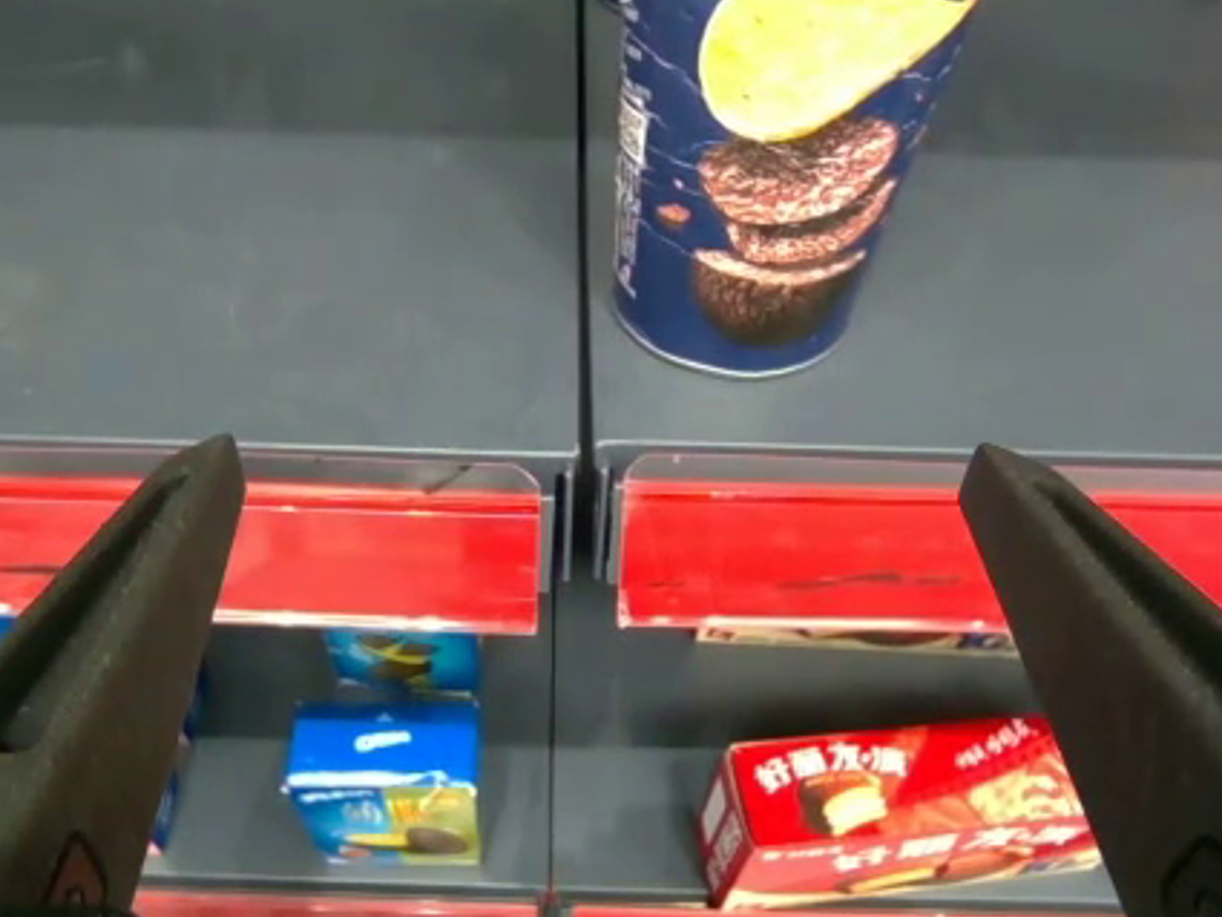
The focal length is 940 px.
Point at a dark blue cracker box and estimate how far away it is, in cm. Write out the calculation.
Position in the image: (383, 757)
Edge pixels: (286, 783), (475, 783)
Span in the image = 475 − 286 = 189 px
True span ≈ 9.6 cm
Depth = focal length × true span / span in the image = 940 × 9.6 / 189 = 47.7 cm
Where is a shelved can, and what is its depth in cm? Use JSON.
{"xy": [786, 73], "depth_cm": 19.8}
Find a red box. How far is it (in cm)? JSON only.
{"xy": [875, 812], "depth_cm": 49.3}
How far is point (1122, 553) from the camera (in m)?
0.100
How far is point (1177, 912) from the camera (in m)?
0.082
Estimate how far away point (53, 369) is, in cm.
25.4
